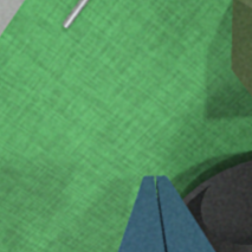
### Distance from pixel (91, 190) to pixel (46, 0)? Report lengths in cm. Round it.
11

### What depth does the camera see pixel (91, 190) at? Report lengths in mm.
204

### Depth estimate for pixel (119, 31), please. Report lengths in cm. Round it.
15

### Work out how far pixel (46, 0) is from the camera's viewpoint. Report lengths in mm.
147

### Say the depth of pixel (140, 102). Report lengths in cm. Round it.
17

